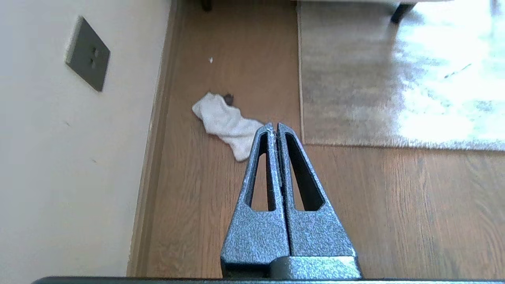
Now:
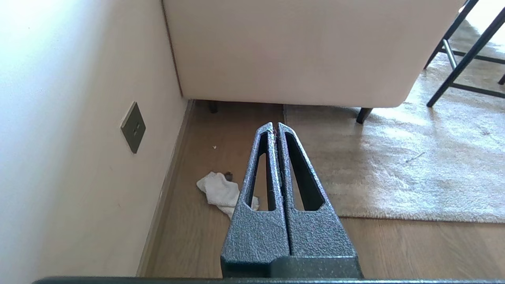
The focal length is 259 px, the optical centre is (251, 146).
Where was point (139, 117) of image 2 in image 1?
[94, 39]
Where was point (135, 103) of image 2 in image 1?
[81, 19]
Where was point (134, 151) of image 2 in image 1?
[98, 89]
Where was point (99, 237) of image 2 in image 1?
[73, 207]
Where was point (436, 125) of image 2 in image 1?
[496, 24]
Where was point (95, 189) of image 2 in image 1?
[47, 159]
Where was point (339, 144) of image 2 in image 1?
[364, 54]
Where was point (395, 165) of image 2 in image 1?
[430, 81]
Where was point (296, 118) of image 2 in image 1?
[312, 19]
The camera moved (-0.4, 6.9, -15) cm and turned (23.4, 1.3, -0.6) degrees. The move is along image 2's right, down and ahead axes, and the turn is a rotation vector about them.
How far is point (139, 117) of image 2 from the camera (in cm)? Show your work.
In image 1: (94, 39)
Lens distortion: small
Without the rotation = (94, 39) rotated by (-23.4, -1.3, 0.6) degrees = (99, 148)
Parallax in x = 99 - 139 = -40 px
Pixels from centre = 99 - 251 = -152 px
Depth = (focal length × move right - pixels from centre × move ahead) / parallax = (259 × (-0.4) - (-152) × (-15)) / (-40) = (-103.6 - 2280) / (-40) = -2383.6 / (-40) = 59.6 cm
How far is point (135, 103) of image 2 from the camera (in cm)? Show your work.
In image 1: (81, 19)
Lens distortion: small
Without the rotation = (81, 19) rotated by (-23.4, -1.3, 0.6) degrees = (91, 131)
Parallax in x = 91 - 135 = -44 px
Pixels from centre = 91 - 251 = -160 px
Depth = (focal length × move right - pixels from centre × move ahead) / parallax = (259 × (-0.4) - (-160) × (-15)) / (-44) = (-103.6 - 2400) / (-44) = -2503.6 / (-44) = 56.9 cm
